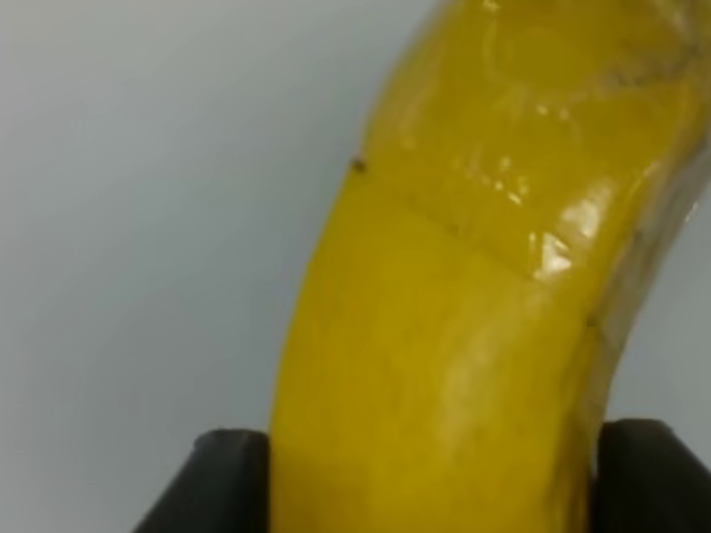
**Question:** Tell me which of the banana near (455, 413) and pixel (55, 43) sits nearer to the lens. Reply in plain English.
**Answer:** The banana near (455, 413), it seems.

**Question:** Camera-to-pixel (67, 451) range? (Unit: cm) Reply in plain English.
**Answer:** 37.7 centimetres.

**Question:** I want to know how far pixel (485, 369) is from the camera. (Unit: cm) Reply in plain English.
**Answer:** Somewhere near 9.3 centimetres.

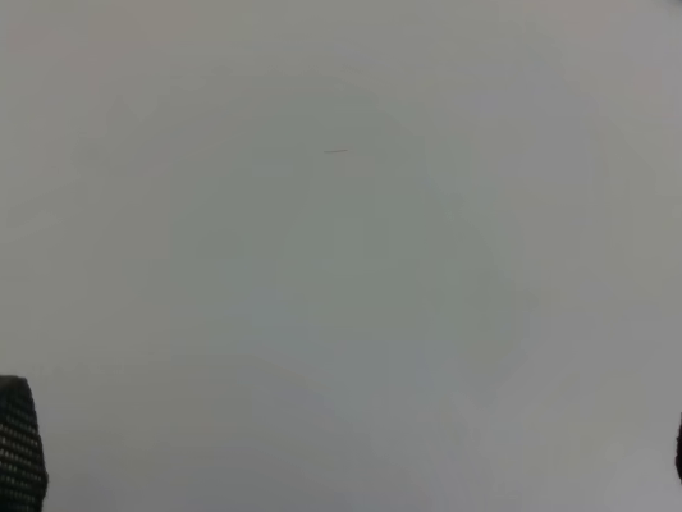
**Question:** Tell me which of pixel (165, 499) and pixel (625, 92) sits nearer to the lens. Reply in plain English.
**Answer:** Pixel (165, 499), it seems.

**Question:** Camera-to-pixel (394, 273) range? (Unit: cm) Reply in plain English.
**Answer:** 41.3 centimetres.

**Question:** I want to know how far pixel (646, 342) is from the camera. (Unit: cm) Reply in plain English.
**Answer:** Somewhere near 39.5 centimetres.

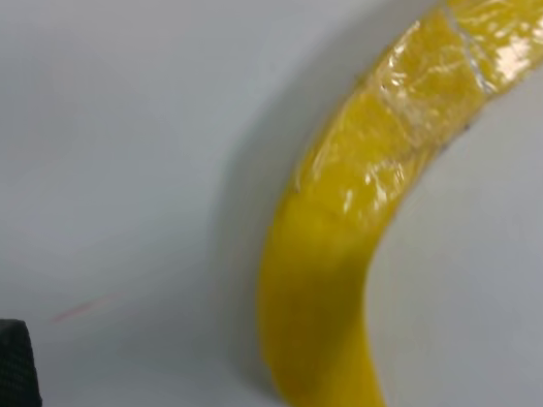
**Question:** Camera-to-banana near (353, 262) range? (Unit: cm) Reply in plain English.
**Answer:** 17.5 centimetres.

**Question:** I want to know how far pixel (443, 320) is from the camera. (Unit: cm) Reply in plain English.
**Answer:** Somewhere near 19.5 centimetres.

